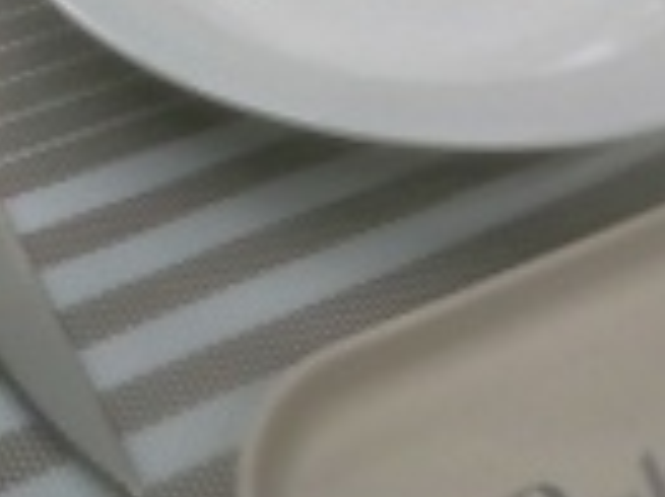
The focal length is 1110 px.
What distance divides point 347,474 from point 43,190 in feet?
0.31

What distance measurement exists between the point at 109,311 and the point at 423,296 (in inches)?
2.58

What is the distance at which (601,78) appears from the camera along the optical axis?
9.75 inches

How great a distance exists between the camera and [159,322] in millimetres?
220

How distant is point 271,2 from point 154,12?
5.3 centimetres

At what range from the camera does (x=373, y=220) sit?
0.25m

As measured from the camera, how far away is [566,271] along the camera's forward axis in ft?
0.75

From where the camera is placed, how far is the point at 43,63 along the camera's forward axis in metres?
0.27

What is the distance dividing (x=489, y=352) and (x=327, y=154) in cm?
6.5

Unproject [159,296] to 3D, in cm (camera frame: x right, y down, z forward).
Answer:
(-3.6, 1.0, 22.4)

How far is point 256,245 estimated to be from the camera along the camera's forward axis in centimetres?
23.7

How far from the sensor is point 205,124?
0.857 ft

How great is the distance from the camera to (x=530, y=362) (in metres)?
0.22

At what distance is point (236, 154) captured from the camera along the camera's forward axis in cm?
25.5

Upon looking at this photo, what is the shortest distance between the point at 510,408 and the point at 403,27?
0.12 metres

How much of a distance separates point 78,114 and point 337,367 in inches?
3.82

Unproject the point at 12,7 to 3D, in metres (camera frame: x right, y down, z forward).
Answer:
(-0.084, -0.063, 0.282)

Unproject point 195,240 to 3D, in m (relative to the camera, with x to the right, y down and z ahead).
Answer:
(-0.030, -0.002, 0.235)
